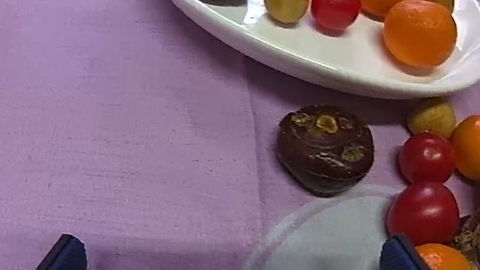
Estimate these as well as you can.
**If you traced a finger across the picture starting from its right side, would it hit the smooth orange at column 477, row 140 after the dark rough fruit at column 324, row 146?**
no

**If the image is given a quarter turn clockwise, would the smooth orange at column 477, row 140 end up above or below the dark rough fruit at column 324, row 146?**
below

